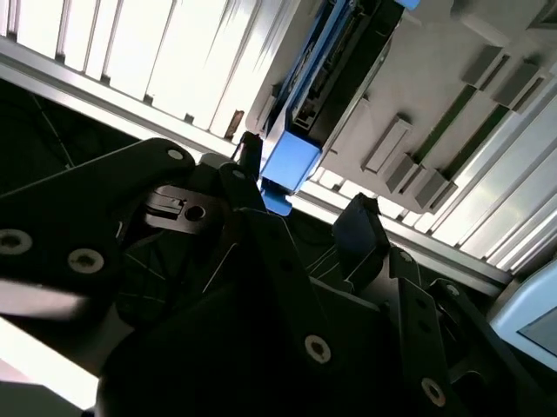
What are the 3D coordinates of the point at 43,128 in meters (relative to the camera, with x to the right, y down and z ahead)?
(-0.816, -0.276, 1.192)

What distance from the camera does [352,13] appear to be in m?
0.142

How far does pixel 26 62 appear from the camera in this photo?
0.300 meters

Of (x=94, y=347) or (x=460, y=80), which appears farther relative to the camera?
(x=460, y=80)

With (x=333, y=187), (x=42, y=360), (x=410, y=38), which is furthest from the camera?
(x=333, y=187)

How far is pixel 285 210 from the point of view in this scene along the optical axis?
175mm

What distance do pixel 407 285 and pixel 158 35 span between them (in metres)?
0.287

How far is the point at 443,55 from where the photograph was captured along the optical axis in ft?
0.922

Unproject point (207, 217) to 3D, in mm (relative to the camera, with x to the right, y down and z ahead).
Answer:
(-21, 3, 105)

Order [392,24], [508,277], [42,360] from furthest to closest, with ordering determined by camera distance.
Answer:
[508,277], [392,24], [42,360]

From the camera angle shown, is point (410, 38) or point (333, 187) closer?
point (410, 38)

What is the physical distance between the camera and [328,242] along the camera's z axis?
1420mm

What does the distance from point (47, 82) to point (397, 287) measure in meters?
0.349

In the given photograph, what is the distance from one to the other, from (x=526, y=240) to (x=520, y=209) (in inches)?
1.69

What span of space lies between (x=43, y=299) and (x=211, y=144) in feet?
0.946

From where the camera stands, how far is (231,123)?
32.5 cm

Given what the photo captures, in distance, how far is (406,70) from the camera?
11.29 inches

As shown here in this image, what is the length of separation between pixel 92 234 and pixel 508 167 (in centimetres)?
38.1

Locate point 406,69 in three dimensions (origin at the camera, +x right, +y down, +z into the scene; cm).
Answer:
(10.9, -11.5, 28.7)

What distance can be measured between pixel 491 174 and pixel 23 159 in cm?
146.7

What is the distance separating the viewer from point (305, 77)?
0.579 ft

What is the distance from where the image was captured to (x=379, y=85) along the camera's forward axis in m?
0.292

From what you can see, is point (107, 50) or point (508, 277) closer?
point (107, 50)
